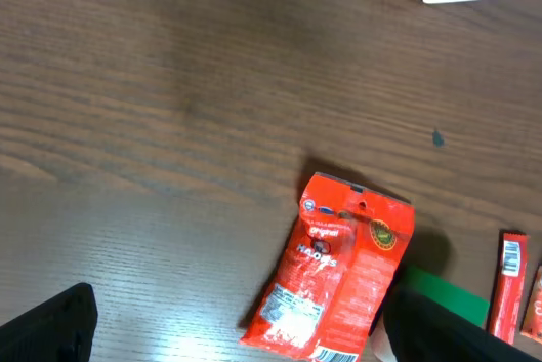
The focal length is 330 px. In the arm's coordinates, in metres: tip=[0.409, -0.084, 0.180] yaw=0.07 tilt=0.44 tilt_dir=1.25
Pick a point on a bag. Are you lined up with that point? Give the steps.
Bag: pixel (337, 272)
Going straight down, the gripper lands at: (197, 214)
Offset right in the picture ~ 0.110 m
Offset up in the picture ~ -0.044 m
Picture right, in the arm's axes = (cos(yaw), sin(yaw)) = (cos(0.07), sin(0.07)) = (0.998, 0.070)
Picture up, in the arm's axes = (-sin(yaw), cos(yaw)) = (-0.070, 0.998)
Move = offset right * picture right + offset up * picture up = 0.110 * (0.998, 0.070) + (-0.044) * (-0.070, 0.998) = (0.113, -0.036) m
New position = tip + move = (0.409, -0.084) + (0.113, -0.036) = (0.522, -0.120) m
Distance to move = sqrt(0.113**2 + (-0.036)**2) = 0.119 m
Lined up (within 0.02 m)? 0.119 >= 0.02, so no
